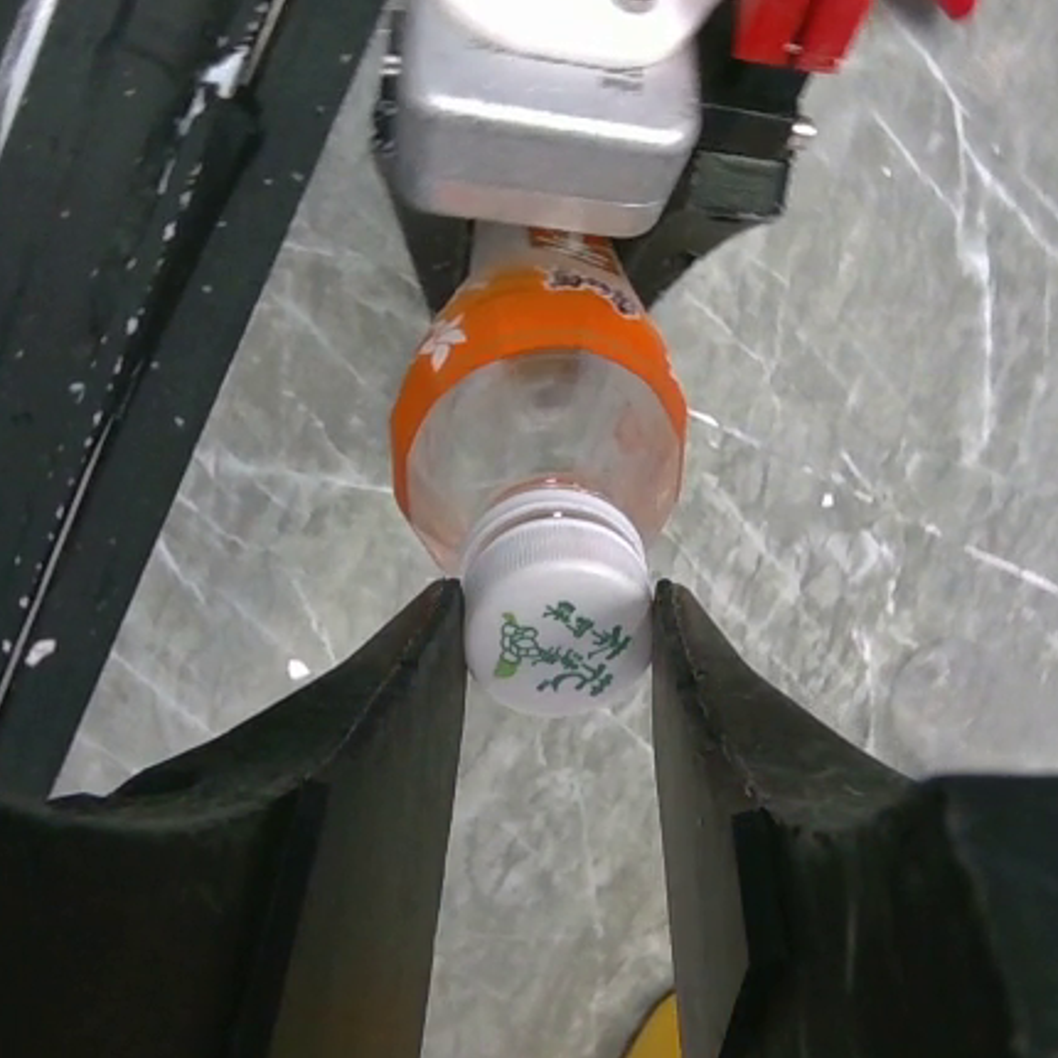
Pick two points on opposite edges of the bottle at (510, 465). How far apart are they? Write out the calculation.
Physical size ~ 5.4 cm
Edge pixels: (392, 445), (675, 495)
Size in pixels = sqrt((675 - 392)**2 + (495 - 445)**2) = 287 px
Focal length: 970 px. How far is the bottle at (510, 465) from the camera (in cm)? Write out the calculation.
Distance from the camera = focal length * physical size / size in pixels = 970 * 5.4 / 287 = 18.3 cm
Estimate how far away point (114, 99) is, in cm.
34.0
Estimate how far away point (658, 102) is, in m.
0.132
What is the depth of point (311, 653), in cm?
41.3
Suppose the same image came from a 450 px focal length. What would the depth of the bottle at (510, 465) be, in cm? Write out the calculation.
Distance from the camera = focal length * physical size / size in pixels = 450 * 5.4 / 287 = 8.5 cm
